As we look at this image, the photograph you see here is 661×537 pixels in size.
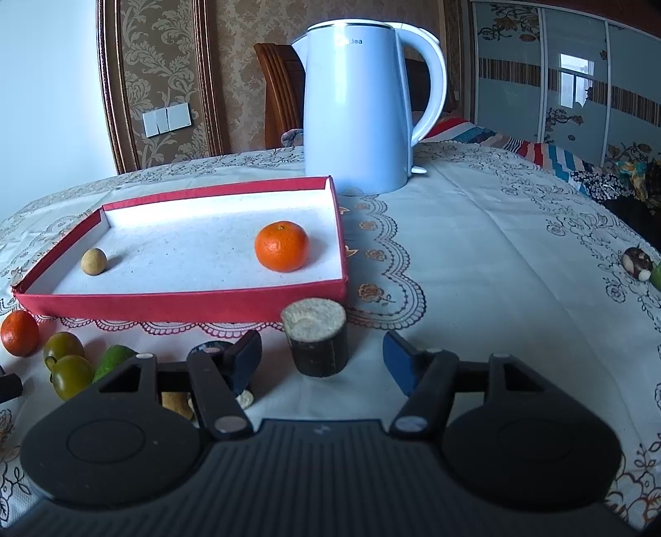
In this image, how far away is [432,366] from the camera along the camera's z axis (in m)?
0.082

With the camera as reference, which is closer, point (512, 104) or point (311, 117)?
point (311, 117)

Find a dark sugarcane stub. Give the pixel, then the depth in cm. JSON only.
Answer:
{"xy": [316, 337], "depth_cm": 12.7}

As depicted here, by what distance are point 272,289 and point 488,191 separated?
0.363 metres

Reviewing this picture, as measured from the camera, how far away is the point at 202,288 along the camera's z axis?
0.774ft

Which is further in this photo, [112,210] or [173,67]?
[173,67]

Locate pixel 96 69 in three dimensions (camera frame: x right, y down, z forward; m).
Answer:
(-0.733, -0.629, 0.659)

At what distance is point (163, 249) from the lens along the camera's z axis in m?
0.295

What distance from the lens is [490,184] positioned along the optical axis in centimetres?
41.4

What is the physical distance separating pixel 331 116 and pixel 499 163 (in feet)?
1.216

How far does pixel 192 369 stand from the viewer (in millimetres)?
81

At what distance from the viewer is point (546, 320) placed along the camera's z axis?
0.180 metres

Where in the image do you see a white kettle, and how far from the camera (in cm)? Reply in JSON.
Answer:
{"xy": [364, 108], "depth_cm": 34.5}

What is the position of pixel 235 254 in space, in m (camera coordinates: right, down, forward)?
(-0.077, -0.005, 0.274)

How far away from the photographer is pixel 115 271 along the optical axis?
267 mm

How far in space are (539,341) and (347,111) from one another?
0.324m

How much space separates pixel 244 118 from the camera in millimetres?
1175

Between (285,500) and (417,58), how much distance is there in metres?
2.475

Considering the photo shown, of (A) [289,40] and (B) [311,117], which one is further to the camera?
(A) [289,40]
